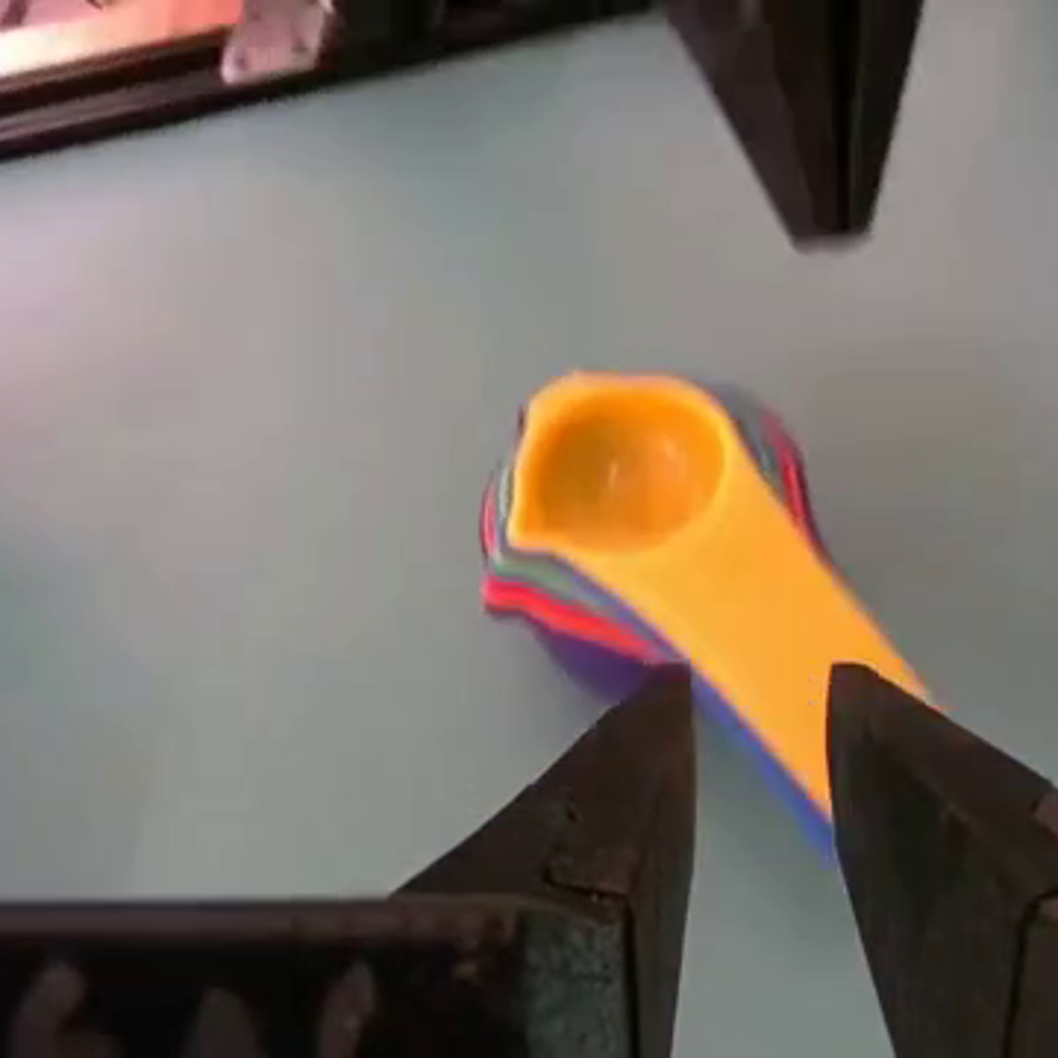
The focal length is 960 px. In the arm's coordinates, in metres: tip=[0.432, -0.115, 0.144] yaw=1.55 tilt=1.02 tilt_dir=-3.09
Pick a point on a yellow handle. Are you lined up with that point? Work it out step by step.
Yellow handle: pixel (650, 504)
Going straight down, the gripper lands at: (800, 996)
Error right in the image ≈ -0.025 m
Error up in the image ≈ 0.095 m
Image right, in the arm's axes = (cos(yaw), sin(yaw)) = (cos(1.55), sin(1.55)) = (0.021, 1.000)
Image up, in the arm's axes = (-sin(yaw), cos(yaw)) = (-1.000, 0.021)
Move = error right * image right + error up * image up = -0.025 * (0.021, 1.000) + 0.095 * (-1.000, 0.021) = (-0.096, -0.023) m
New position = tip + move = (0.432, -0.115) + (-0.096, -0.023) = (0.336, -0.138) m
Length of the move = sqrt((-0.096)^2 + (-0.023)^2) = 0.099 m
Lined up (within 0.02 m)? 0.099 >= 0.02, so no
